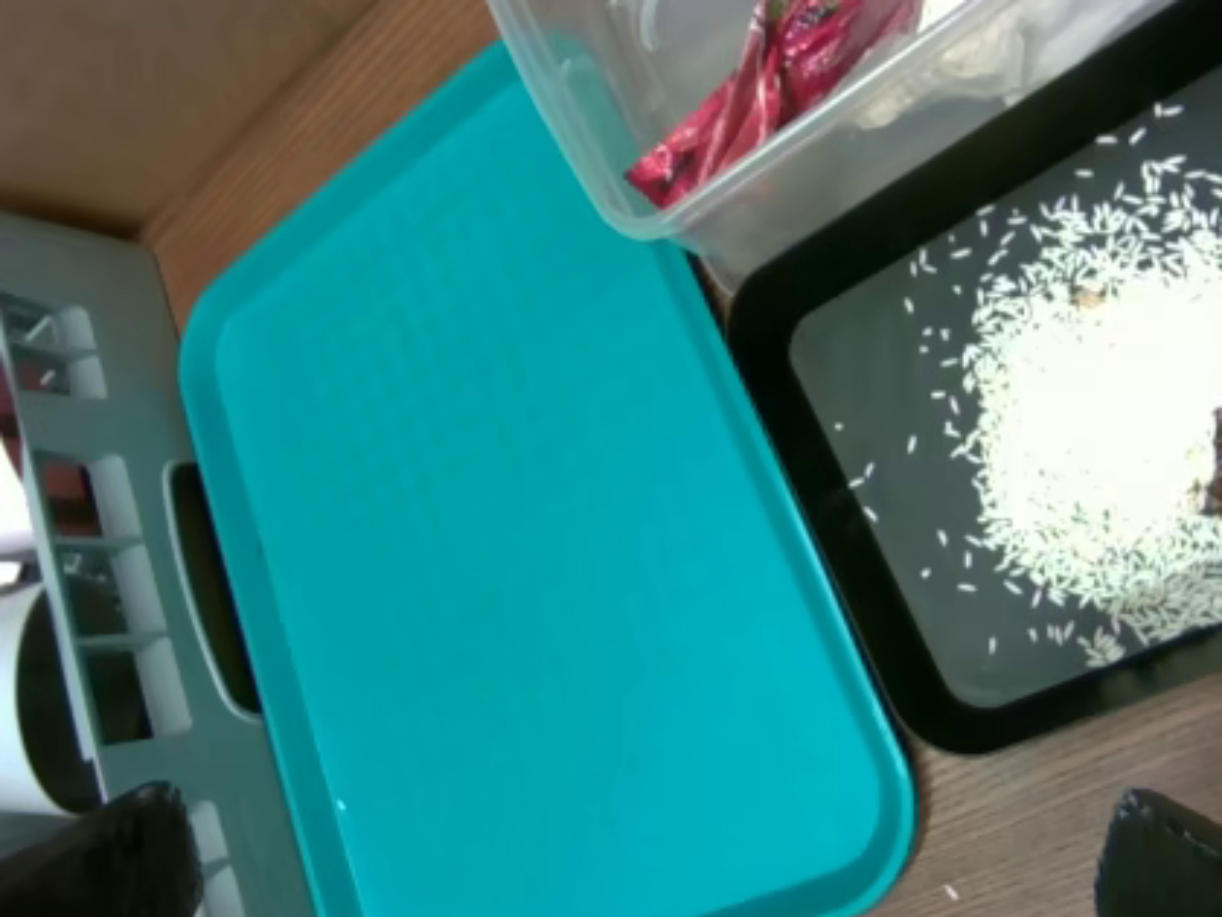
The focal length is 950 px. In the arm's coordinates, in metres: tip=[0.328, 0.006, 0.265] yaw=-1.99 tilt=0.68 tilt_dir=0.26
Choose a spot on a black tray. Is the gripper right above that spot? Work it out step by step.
Black tray: pixel (973, 711)
Going straight down, the gripper lands at: (994, 647)
Error right in the picture ≈ -0.007 m
Error up in the picture ≈ -0.023 m
Picture right, in the arm's axes = (cos(yaw), sin(yaw)) = (cos(-1.99), sin(-1.99)) = (-0.407, -0.913)
Picture up, in the arm's axes = (-sin(yaw), cos(yaw)) = (0.913, -0.407)
Move = error right * picture right + error up * picture up = -0.007 * (-0.407, -0.913) + (-0.023) * (0.913, -0.407) = (-0.018, 0.016) m
Goal = tip + move = (0.328, 0.006) + (-0.018, 0.016) = (0.310, 0.022) m
Distance to move = sqrt((-0.018)^2 + 0.016^2) = 0.024 m
Lined up (within 0.02 m)? 0.024 >= 0.02, so no
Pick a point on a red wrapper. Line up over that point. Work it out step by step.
Red wrapper: pixel (810, 18)
Going straight down, the gripper lands at: (994, 647)
Error right in the picture ≈ -0.047 m
Error up in the picture ≈ 0.214 m
Picture right, in the arm's axes = (cos(yaw), sin(yaw)) = (cos(-1.99), sin(-1.99)) = (-0.407, -0.913)
Picture up, in the arm's axes = (-sin(yaw), cos(yaw)) = (0.913, -0.407)
Move = error right * picture right + error up * picture up = -0.047 * (-0.407, -0.913) + 0.214 * (0.913, -0.407) = (0.215, -0.044) m
Goal = tip + move = (0.328, 0.006) + (0.215, -0.044) = (0.543, -0.038) m
Distance to move = sqrt(0.215^2 + (-0.044)^2) = 0.219 m
Already lined up (within 0.02 m)? 0.219 >= 0.02, so no
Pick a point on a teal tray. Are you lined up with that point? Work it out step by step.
Teal tray: pixel (597, 775)
Going straight down, the gripper lands at: (994, 647)
Error right in the picture ≈ -0.164 m
Error up in the picture ≈ -0.062 m
Picture right, in the arm's axes = (cos(yaw), sin(yaw)) = (cos(-1.99), sin(-1.99)) = (-0.407, -0.913)
Picture up, in the arm's axes = (-sin(yaw), cos(yaw)) = (0.913, -0.407)
Move = error right * picture right + error up * picture up = -0.164 * (-0.407, -0.913) + (-0.062) * (0.913, -0.407) = (0.010, 0.175) m
Goal = tip + move = (0.328, 0.006) + (0.010, 0.175) = (0.338, 0.181) m
Distance to move = sqrt(0.010^2 + 0.175^2) = 0.175 m
Lined up (within 0.02 m)? 0.175 >= 0.02, so no
